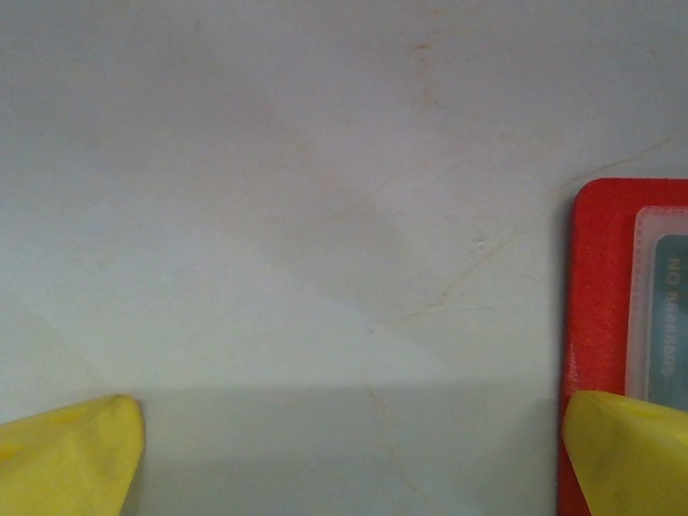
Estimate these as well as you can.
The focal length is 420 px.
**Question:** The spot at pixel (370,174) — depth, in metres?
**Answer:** around 0.094 metres

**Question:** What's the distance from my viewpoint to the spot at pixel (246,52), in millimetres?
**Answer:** around 93 millimetres

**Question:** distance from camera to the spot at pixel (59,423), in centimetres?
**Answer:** around 7.8 centimetres

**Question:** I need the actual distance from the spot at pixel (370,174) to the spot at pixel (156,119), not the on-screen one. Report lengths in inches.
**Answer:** around 1.9 inches

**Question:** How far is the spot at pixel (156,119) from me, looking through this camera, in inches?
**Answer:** around 3.7 inches

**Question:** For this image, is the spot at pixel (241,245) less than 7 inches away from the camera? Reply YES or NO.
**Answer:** YES

